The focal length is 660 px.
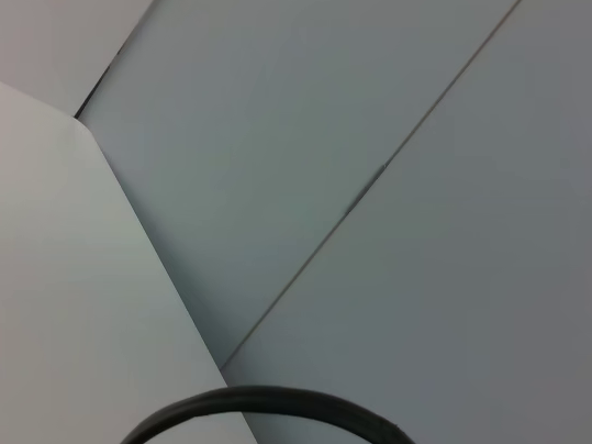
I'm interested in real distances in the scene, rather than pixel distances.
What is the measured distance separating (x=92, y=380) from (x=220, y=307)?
0.185 m

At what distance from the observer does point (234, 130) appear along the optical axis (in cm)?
62.0

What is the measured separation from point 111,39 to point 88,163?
15.5 cm

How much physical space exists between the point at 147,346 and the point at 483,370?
23.0cm

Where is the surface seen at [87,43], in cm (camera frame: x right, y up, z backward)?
(-22.9, 19.6, -73.3)

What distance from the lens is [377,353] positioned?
47.2 centimetres

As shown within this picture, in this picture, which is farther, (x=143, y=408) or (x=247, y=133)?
(x=247, y=133)

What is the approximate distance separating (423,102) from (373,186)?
0.072 metres

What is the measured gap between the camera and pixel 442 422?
42.8cm

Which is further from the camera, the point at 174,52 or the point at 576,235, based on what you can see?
the point at 174,52

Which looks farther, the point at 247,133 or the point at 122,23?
the point at 122,23

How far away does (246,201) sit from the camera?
23.20 inches

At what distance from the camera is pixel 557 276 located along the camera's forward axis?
0.409 meters

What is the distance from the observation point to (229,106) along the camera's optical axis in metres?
0.633

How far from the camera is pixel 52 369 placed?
38.7 cm

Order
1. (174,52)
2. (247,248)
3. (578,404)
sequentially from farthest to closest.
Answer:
(174,52) → (247,248) → (578,404)

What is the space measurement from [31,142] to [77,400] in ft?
1.099

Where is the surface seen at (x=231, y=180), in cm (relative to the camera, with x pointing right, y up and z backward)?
(-5.9, 3.8, -60.7)

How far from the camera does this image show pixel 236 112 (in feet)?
2.049

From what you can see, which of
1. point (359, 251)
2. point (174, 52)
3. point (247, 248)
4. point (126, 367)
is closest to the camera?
point (126, 367)

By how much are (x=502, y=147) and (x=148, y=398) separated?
0.287 m

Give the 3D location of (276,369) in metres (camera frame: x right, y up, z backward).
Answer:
(-0.016, -0.116, -0.522)

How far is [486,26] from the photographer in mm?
486
